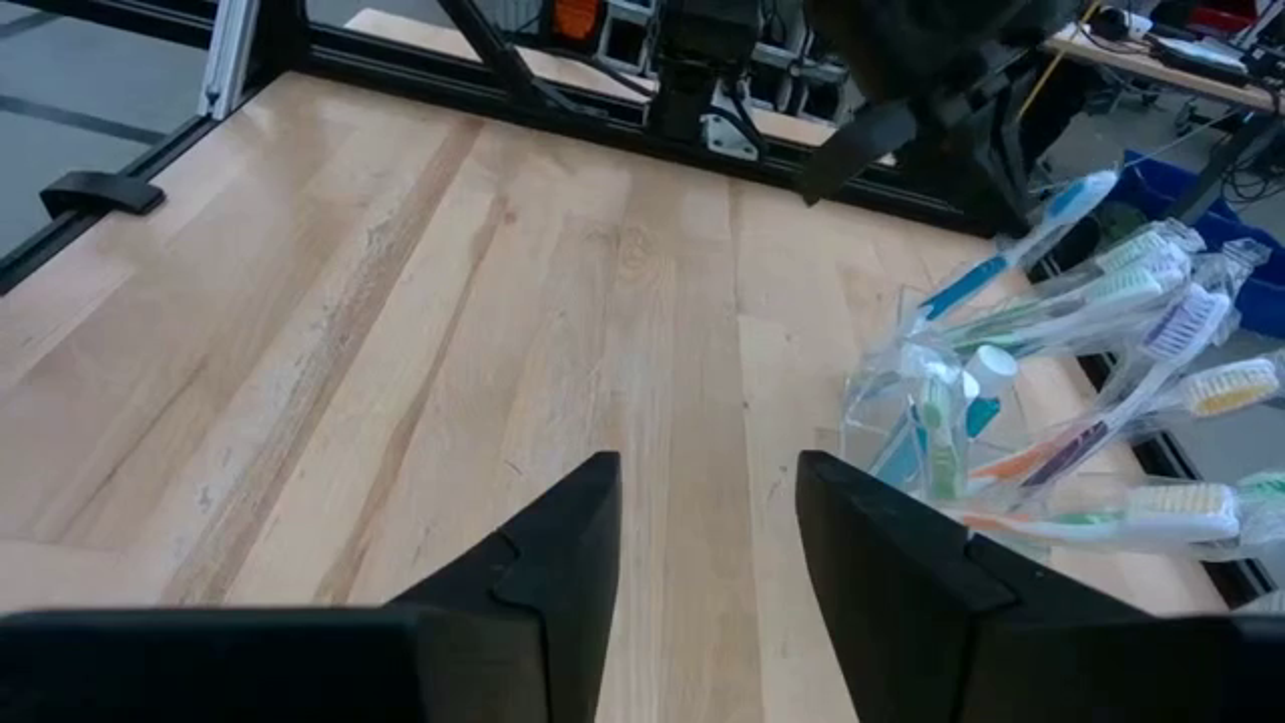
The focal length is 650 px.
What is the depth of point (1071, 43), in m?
1.850
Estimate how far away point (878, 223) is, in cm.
63.0
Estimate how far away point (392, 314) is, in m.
0.404
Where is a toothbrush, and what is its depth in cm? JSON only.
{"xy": [1179, 338], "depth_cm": 26.0}
